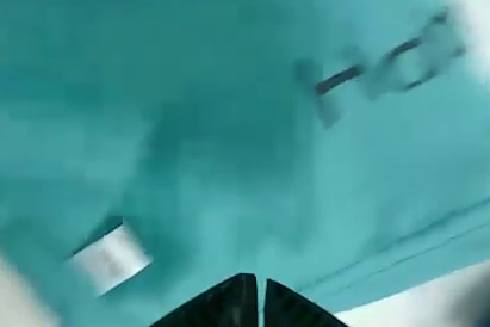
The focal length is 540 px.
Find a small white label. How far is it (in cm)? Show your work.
Pixel: (112, 258)
Endpoints: (89, 275), (137, 242)
Size in pixels = sqrt((137 - 89)^2 + (275 - 242)^2) = 58 px
Real size ≈ 1.9 cm
Depth = focal length * real size / size in pixels = 540 * 1.9 / 58 = 17.7 cm
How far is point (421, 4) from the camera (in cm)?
16.8
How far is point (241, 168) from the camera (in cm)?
17.3
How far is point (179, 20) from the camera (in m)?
0.16
